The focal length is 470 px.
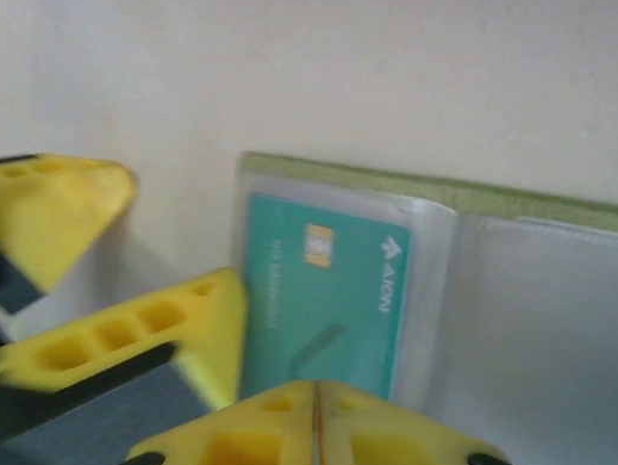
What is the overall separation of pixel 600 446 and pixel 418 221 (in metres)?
0.060

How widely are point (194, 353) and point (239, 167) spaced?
0.070 m

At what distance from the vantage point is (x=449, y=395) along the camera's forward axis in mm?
112

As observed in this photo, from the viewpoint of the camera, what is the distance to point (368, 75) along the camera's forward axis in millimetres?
124

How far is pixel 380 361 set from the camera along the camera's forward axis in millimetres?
121

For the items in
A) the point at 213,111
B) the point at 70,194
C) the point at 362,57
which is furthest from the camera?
the point at 70,194

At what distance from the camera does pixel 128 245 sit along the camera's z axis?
20.8cm

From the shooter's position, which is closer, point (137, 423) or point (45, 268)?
point (137, 423)

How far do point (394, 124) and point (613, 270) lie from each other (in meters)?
0.060

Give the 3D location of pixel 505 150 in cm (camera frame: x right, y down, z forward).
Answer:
(4.4, -1.8, 10.4)

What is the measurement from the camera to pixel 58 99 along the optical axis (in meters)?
0.233

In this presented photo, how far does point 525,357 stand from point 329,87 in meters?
0.085

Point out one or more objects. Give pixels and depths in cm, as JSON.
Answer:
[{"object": "teal credit card", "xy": [324, 277], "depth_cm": 12.9}, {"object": "holder", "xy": [467, 193], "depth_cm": 10.6}]

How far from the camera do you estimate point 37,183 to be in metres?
0.176

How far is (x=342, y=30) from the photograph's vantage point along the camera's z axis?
0.127 metres

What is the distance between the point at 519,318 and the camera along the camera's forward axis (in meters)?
0.100

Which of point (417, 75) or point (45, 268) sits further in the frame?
point (45, 268)

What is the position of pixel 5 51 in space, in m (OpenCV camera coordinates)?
(-0.175, -0.104, 0.267)
